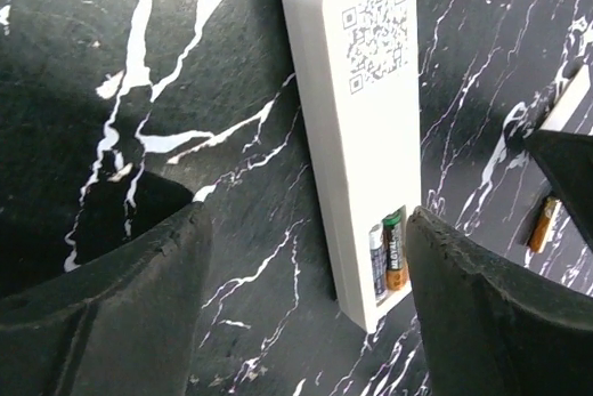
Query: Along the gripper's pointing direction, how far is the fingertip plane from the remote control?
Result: 0.022 m
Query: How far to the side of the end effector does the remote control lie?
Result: 0.015 m to the right
